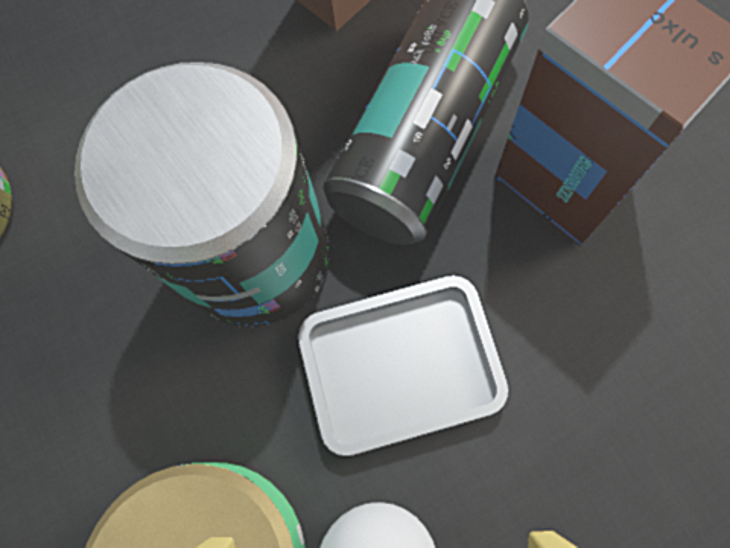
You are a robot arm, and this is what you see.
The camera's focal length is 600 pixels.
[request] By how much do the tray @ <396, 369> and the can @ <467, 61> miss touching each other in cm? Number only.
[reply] 2.0
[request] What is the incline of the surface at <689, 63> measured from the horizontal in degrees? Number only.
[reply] 0
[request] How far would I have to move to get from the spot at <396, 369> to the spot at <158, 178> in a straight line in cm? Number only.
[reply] 13.8
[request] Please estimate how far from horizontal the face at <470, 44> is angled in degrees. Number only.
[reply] 21
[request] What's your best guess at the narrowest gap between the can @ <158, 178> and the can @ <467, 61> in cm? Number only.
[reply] 0.5
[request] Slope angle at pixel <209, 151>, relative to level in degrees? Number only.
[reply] 0
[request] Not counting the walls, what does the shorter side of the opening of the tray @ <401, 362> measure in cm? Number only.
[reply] 5.6
